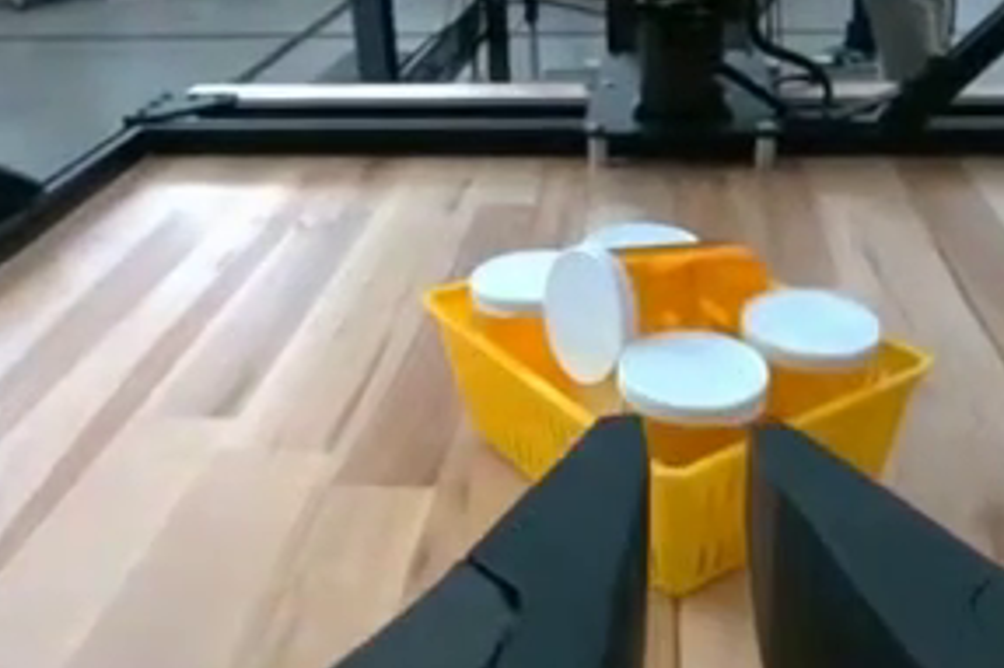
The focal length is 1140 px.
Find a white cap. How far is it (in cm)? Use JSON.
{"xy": [694, 375], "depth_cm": 33.7}
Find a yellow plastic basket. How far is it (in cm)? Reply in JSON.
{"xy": [533, 417], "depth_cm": 36.9}
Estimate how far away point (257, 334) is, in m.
0.524
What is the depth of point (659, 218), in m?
0.644
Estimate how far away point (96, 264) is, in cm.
60.2
